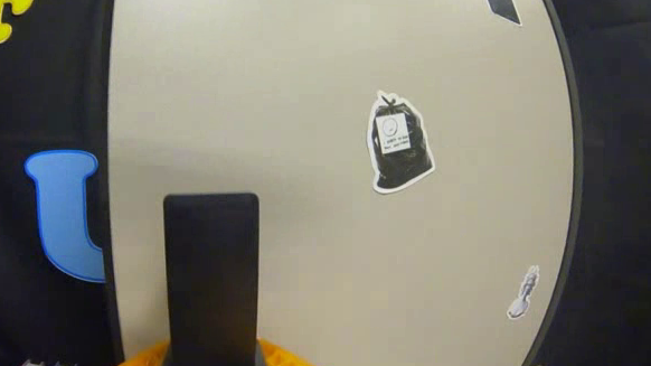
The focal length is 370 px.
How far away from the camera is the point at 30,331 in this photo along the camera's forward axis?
0.529 m

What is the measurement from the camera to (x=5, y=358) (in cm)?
49.6

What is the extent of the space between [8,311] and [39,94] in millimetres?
553

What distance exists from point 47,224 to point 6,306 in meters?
0.247

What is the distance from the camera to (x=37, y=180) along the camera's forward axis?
21.76 inches

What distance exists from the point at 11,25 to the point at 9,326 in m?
0.805

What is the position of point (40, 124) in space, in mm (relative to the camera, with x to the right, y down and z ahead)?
(-560, -144, 567)

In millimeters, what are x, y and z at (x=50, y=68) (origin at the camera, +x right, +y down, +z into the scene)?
(-553, -289, 575)

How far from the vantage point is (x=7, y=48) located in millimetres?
529

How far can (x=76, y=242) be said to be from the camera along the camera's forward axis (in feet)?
1.908

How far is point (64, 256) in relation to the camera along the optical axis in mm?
571

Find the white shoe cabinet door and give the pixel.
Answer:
[343, 63]

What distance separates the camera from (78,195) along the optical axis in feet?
1.919

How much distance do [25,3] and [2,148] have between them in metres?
0.418

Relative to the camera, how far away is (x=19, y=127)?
547mm
